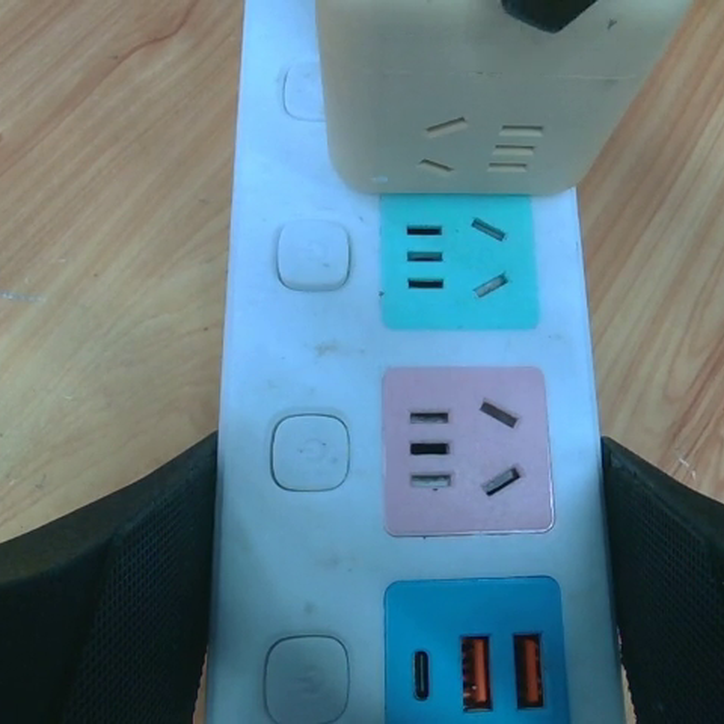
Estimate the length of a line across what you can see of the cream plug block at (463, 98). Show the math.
True size ≈ 5.5 cm
Edge pixels: (326, 98), (635, 98)
Apparent size = 635 − 326 = 309 px
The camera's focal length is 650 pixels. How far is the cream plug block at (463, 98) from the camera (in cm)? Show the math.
Distance from the camera = focal length × true size / apparent size = 650 × 5.5 / 309 = 11.6 cm
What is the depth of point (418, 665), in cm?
11.8
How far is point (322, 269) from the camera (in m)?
0.136
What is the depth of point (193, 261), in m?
0.168
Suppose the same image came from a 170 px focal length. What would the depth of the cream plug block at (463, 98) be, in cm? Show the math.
Distance from the camera = focal length × true size / apparent size = 170 × 5.5 / 309 = 3.0 cm
